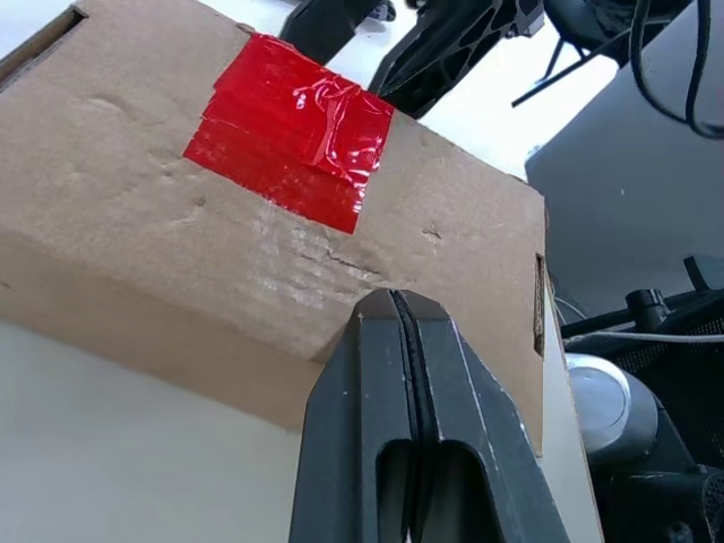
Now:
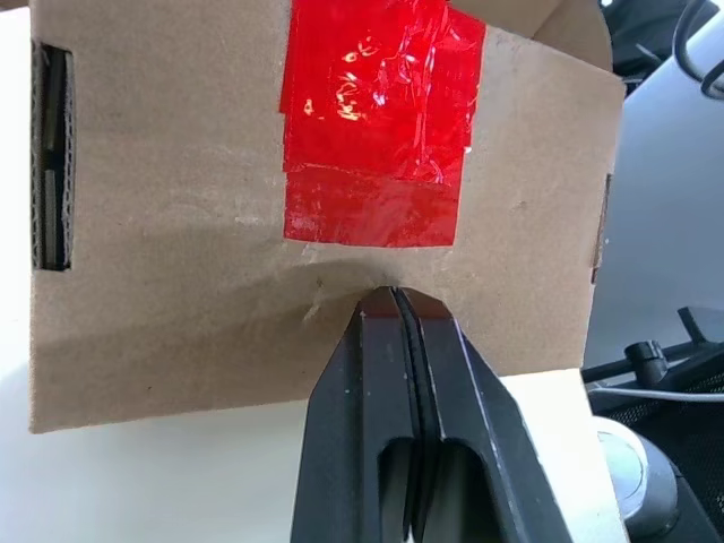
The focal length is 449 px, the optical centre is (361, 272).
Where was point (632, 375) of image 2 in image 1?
[633, 322]
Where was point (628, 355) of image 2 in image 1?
[629, 302]
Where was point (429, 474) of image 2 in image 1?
on the gripper
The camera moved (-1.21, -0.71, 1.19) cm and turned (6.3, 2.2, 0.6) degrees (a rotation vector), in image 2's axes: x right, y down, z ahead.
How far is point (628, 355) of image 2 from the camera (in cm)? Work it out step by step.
In image 1: (629, 302)
Lens distortion: small
With the camera's turn undone = (629, 302) rotated by (-6.3, -2.2, -0.6) degrees = (610, 348)
Disparity in x = 610 - 628 = -18 px
Pixels from centre = 610 - 361 = 249 px
Depth = (focal length × move right - pixels from centre × move ahead) / disparity = (449 × (-1.21) - 249 × 1.19) / (-18) = (-543.29 - 296.31) / (-18) = -839.6 / (-18) = 46.6 cm
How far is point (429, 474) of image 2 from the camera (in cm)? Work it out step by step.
In image 1: it moves with the camera, so can't triangulate
Depth ≈ 6.0 cm
